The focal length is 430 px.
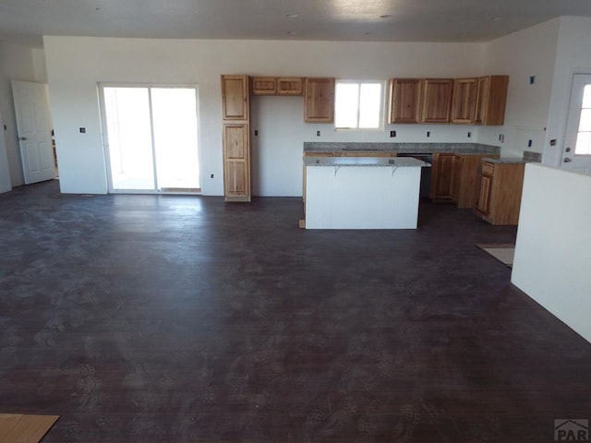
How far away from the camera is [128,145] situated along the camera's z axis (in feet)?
29.2

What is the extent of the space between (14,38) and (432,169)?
8.12 m

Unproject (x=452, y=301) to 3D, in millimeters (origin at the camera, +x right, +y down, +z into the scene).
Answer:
(1395, 708, 3789)

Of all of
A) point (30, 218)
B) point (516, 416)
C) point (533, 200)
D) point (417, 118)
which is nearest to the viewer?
point (516, 416)

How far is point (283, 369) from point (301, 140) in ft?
19.4

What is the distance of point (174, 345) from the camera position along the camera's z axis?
304 cm

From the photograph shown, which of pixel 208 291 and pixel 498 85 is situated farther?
pixel 498 85

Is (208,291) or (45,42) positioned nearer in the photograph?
(208,291)

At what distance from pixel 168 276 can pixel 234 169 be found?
12.2ft

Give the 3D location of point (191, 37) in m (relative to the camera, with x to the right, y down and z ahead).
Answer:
(-1.82, -3.22, 7.47)

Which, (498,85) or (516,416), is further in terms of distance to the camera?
(498,85)

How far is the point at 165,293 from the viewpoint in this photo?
393 cm

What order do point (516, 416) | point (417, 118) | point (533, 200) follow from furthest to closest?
point (417, 118), point (533, 200), point (516, 416)

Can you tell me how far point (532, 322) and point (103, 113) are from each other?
307 inches

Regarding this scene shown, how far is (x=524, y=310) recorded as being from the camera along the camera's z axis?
3609 millimetres

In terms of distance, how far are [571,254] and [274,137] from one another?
225 inches

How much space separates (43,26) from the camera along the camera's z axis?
22.1ft

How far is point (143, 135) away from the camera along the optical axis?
8539mm

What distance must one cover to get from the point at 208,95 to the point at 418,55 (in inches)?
154

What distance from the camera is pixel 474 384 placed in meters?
2.61

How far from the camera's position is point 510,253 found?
505 centimetres

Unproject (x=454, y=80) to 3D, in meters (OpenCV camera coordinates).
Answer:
(2.82, -2.49, 7.56)

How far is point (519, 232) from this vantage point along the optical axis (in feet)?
13.3
